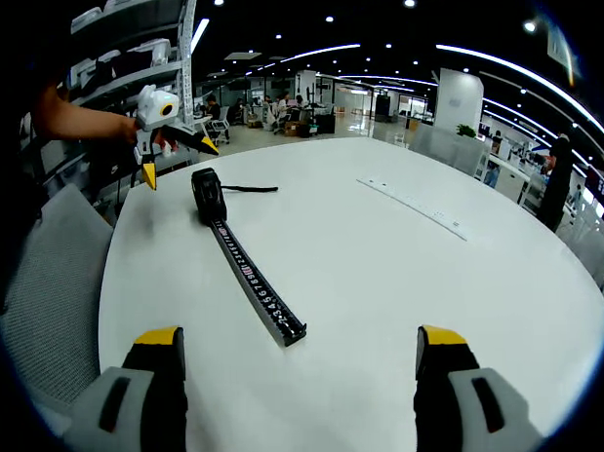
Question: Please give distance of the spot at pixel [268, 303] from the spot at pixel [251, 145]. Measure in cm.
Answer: 416.8 cm

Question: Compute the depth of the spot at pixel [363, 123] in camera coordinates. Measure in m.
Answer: 5.029 m

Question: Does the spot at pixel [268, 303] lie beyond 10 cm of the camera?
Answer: yes

